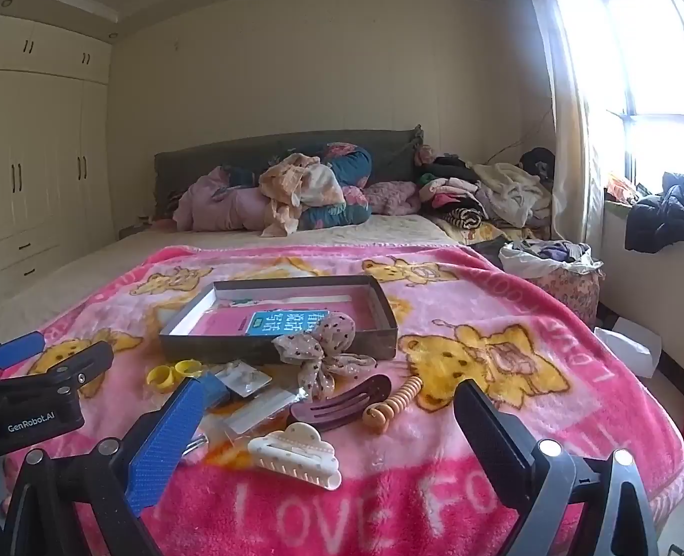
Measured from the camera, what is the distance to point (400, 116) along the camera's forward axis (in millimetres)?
2193

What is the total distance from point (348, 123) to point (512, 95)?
1.507m

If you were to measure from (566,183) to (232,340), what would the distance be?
195.3 centimetres

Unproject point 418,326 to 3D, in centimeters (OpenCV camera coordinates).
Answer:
(11.2, 6.9, 43.4)

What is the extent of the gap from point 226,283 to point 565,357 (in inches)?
22.88

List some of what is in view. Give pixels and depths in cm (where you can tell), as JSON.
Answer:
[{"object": "cloth-filled basket", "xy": [556, 268], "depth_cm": 113.0}, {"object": "shallow dark box", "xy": [224, 349], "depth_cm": 34.1}, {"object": "dotted bow", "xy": [322, 349], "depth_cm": 32.2}, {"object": "brown hair clip", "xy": [341, 404], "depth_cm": 28.3}, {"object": "orange spiral tie", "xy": [394, 404]}]

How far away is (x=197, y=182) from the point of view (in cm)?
195.6

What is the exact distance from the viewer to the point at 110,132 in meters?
2.161

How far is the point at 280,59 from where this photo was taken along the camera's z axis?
6.723 ft

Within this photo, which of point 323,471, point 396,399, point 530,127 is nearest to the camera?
point 323,471

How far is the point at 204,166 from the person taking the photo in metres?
2.132

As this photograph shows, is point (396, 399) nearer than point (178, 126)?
Yes

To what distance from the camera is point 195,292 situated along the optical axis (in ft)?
1.985

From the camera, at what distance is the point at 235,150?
2.127m

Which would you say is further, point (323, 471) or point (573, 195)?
point (573, 195)

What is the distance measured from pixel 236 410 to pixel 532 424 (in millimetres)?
299

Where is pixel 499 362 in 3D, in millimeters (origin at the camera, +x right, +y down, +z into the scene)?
(202, 104, 344)

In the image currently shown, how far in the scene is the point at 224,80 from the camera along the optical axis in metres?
2.094
